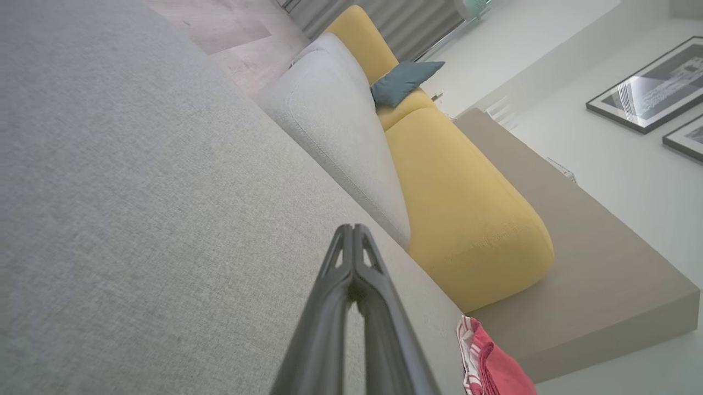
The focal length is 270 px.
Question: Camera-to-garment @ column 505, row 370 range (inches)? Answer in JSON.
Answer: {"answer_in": 17.8}

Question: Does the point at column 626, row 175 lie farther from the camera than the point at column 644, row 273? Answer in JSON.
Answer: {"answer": true}

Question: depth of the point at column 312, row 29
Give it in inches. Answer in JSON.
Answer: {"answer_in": 125.7}

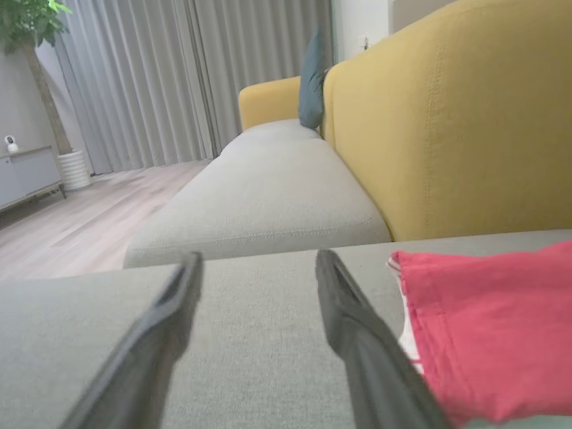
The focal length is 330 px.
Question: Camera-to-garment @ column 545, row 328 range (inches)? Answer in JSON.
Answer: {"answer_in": 7.6}

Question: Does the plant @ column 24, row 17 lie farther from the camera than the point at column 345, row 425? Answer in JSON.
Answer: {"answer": true}

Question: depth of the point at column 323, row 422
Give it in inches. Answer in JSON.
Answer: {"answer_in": 7.9}

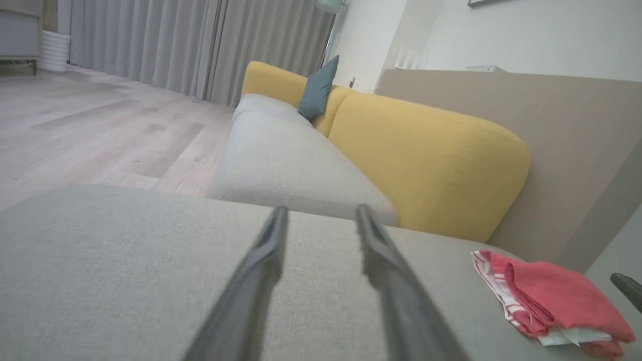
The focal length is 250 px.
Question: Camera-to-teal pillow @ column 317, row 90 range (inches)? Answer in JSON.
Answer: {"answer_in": 73.6}

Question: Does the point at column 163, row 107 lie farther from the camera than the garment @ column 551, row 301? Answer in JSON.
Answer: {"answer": true}

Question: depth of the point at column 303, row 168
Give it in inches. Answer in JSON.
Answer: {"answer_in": 30.0}

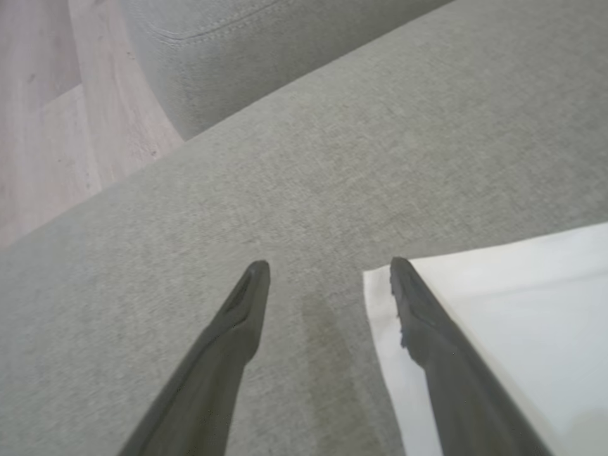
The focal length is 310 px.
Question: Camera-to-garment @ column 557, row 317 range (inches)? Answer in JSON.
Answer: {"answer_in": 3.6}

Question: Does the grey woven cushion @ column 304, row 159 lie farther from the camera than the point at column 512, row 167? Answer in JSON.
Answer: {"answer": true}

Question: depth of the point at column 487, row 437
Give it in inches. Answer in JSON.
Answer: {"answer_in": 2.1}

